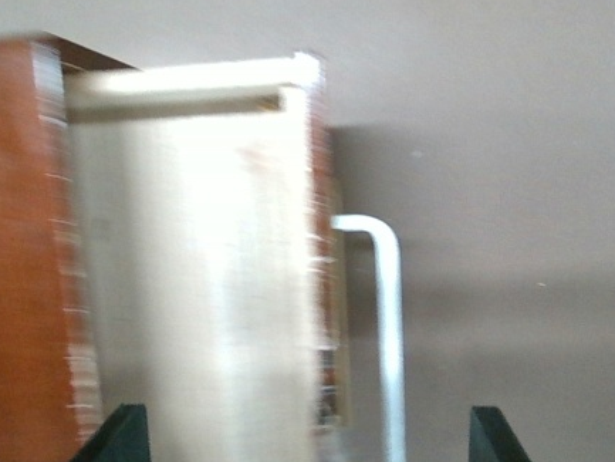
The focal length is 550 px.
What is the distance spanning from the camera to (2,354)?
0.26 meters

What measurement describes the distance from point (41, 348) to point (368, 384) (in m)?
0.28

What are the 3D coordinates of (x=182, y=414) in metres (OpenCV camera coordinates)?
(-0.071, 0.104, 0.307)

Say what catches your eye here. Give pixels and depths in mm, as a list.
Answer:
- handle [384, 350]: 455 mm

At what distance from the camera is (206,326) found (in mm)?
301

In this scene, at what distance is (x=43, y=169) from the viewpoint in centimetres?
24.6

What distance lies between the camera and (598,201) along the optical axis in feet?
1.38

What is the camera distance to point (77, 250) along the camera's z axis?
26.0cm

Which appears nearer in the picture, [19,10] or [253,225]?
[253,225]

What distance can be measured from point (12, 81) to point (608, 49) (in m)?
0.39

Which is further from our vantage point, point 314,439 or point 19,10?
point 19,10

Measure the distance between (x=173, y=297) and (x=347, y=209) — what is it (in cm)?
18.4

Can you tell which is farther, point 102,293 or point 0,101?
point 102,293

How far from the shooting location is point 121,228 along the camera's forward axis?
11.43 inches

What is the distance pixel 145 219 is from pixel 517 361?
317 mm

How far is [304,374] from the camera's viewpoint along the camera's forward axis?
0.869 feet

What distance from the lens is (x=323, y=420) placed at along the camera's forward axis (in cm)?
26.7

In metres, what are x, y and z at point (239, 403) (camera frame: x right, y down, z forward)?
(-0.038, 0.095, 0.303)
